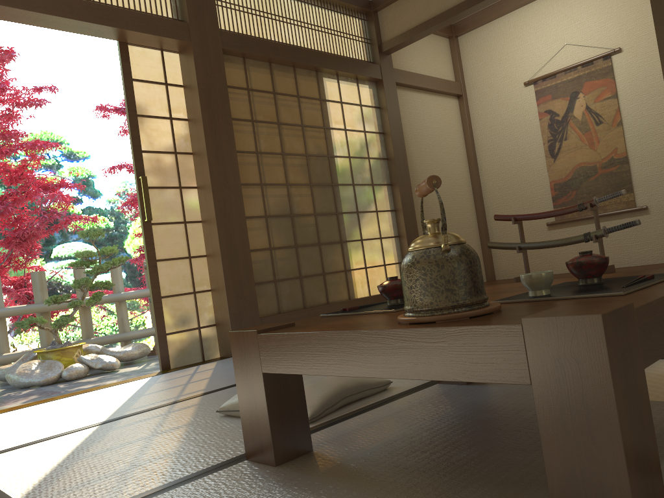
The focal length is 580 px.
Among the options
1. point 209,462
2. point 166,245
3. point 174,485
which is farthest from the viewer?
point 166,245

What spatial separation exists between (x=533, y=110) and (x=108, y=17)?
4152mm

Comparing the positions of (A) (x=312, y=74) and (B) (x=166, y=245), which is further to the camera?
(A) (x=312, y=74)

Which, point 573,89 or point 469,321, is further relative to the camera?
point 573,89

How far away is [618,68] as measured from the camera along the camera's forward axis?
5287mm

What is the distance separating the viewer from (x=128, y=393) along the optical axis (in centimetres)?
300

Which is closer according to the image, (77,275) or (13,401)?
(13,401)

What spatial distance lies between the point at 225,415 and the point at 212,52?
115 inches

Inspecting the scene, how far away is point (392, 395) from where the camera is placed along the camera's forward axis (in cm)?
206

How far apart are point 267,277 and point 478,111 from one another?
11.1 ft

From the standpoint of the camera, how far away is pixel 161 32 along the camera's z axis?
3906mm

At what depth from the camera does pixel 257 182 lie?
4407 mm

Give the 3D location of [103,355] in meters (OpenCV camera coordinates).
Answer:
(-2.00, 0.93, 5.03)

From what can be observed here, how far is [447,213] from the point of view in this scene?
6032mm

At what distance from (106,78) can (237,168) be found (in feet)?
23.4

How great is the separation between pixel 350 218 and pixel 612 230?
215 cm

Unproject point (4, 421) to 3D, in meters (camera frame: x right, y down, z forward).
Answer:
(-1.53, 0.81, 2.69)

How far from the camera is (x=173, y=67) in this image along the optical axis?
416 centimetres

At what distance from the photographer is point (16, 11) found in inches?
131

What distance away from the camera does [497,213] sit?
629cm

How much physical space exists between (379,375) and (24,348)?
9177 mm

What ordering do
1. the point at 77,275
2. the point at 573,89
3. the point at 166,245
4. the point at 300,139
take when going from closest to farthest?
the point at 166,245 < the point at 300,139 < the point at 573,89 < the point at 77,275

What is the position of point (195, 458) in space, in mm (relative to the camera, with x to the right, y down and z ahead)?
(-389, 597, 1637)
